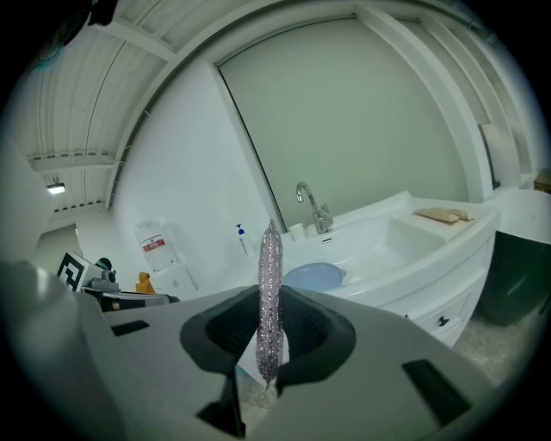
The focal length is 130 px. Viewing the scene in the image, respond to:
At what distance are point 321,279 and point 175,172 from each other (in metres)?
1.258

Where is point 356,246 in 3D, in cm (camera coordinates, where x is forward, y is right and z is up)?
(50.7, 36.8, -11.4)

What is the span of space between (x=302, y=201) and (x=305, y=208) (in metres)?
0.337

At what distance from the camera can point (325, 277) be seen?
0.464 metres

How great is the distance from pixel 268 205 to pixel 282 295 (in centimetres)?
70.8

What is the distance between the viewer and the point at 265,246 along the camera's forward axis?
108 mm

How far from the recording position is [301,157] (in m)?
0.758

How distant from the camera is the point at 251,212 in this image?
29.82 inches

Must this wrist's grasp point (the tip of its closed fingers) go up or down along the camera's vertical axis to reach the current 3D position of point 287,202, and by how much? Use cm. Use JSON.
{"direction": "up", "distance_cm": 17.0}

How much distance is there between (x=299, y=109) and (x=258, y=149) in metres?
0.385

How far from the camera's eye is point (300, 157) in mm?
759

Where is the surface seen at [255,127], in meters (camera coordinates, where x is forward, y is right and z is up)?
(0.803, -0.126, 0.658)

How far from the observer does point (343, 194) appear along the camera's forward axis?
0.726 m

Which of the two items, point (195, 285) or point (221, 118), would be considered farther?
point (195, 285)

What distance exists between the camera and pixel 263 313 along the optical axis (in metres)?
0.095

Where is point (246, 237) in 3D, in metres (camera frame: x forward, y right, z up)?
(0.685, -0.141, -0.089)

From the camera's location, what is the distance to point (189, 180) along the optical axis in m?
0.858

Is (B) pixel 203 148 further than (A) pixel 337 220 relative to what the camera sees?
Yes

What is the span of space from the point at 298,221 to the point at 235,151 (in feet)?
1.939

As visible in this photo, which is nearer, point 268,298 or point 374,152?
point 268,298

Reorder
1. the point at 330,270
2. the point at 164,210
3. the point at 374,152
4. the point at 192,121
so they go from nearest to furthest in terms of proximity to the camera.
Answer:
the point at 330,270 < the point at 374,152 < the point at 192,121 < the point at 164,210

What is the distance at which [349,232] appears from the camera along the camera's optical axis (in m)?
0.522

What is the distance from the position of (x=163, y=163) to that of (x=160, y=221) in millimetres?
576

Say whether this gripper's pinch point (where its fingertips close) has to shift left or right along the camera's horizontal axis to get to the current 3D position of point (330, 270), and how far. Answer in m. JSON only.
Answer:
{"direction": "right", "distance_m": 0.234}

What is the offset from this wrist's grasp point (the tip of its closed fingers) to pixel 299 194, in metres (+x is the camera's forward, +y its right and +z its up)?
(0.377, 0.106, 0.154)

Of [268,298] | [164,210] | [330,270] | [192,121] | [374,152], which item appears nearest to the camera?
[268,298]

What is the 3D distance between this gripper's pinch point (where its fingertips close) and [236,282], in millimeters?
439
